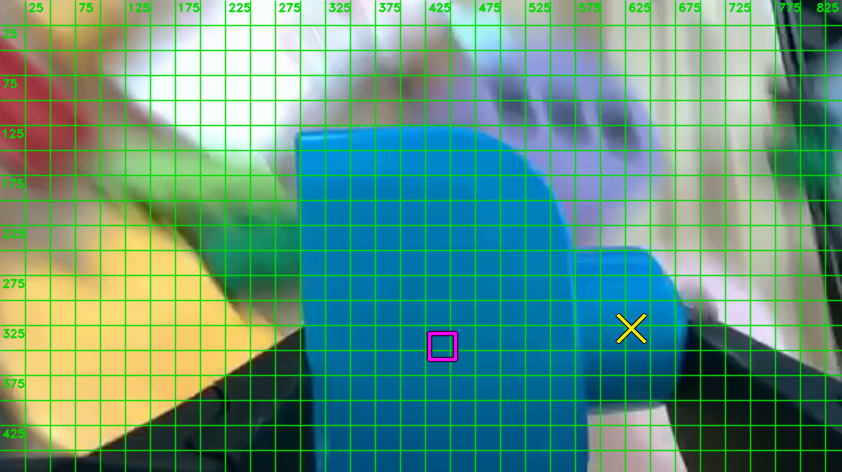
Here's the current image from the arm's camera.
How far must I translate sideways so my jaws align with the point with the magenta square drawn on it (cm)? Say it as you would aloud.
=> One centimetre left.
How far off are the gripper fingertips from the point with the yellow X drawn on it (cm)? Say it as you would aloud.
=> Three centimetres.
